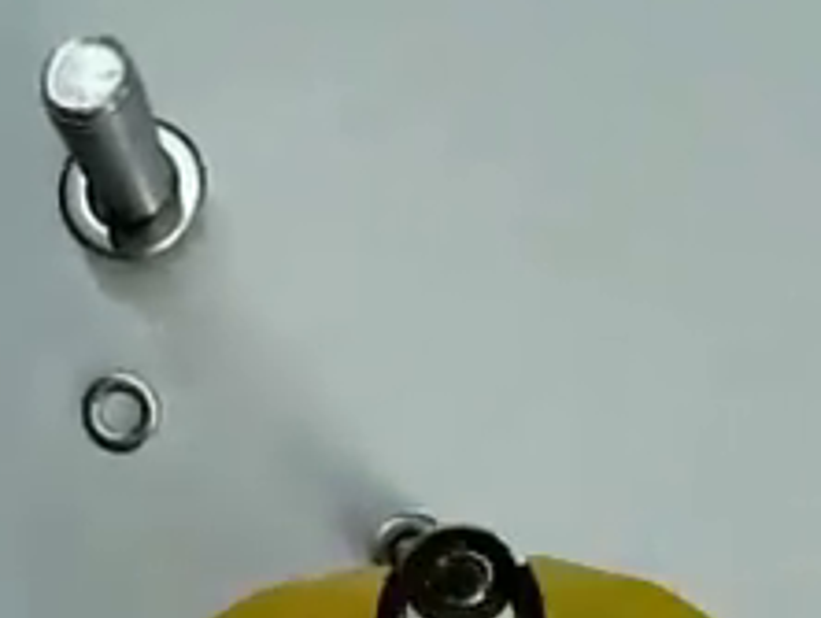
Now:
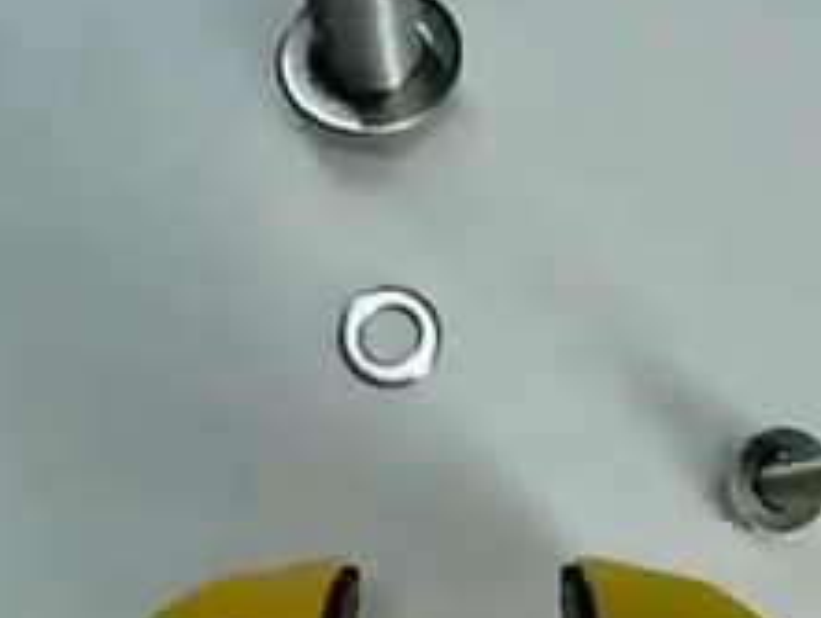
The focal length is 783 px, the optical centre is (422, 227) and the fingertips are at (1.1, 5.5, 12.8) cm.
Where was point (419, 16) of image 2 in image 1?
[180, 155]
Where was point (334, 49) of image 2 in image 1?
[95, 186]
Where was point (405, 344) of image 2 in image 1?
[133, 420]
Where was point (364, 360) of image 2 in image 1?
[100, 428]
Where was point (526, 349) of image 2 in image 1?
[227, 443]
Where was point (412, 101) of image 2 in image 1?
[156, 232]
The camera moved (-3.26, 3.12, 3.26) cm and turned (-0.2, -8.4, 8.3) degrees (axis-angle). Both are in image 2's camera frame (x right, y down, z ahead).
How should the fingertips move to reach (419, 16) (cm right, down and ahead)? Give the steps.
In image 1: (180, 155)
Lens distortion: small
Without the rotation = (180, 155) rotated by (0.2, 8.4, -8.3) degrees = (293, 181)
Disparity in y = 181 - 16 = 165 px
Pixels from centre = 181 - 227 = -46 px
Depth = (focal length * move down - pixels from centre * move ahead) / disparity = (783 * 3.12 - (-46) * 3.26) / 165 = (2442.96 - (-149.96)) / 165 = 2592.92 / 165 = 15.7 cm
Right of the camera = (x - centre x) * depth / focal length = (419 - 422) * 15.7 / 783 = -0.1 cm
Down from the camera = (y - centre y) * depth / focal length = (16 - 227) * 15.7 / 783 = -4.2 cm
Offset = (right, down, depth) - fingertips = (-0.1, -4.2, 15.7) - (1.1, 5.5, 12.8) = (-1.2, -9.7, 2.9) cm
Between the fingers? no
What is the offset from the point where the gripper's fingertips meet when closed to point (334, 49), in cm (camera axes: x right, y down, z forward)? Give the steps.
In image 1: (95, 186)
Lens distortion: significant, but it mostly cancels in the depth
Without the rotation = (95, 186) rotated by (0.2, 8.4, -8.3) degrees = (220, 223)
Disparity in y = 223 - 49 = 174 px
Pixels from centre = 223 - 227 = -4 px
Depth = (focal length * move down - pixels from centre * move ahead) / disparity = (783 * 3.12 - (-4) * 3.26) / 174 = (2442.96 - (-13.04)) / 174 = 2456 / 174 = 14.1 cm
Right of the camera = (x - centre x) * depth / focal length = (334 - 422) * 14.1 / 783 = -1.6 cm
Down from the camera = (y - centre y) * depth / focal length = (49 - 227) * 14.1 / 783 = -3.2 cm
Offset = (right, down, depth) - fingertips = (-1.6, -3.2, 14.1) - (1.1, 5.5, 12.8) = (-2.7, -8.7, 1.3) cm
Between the fingers? no
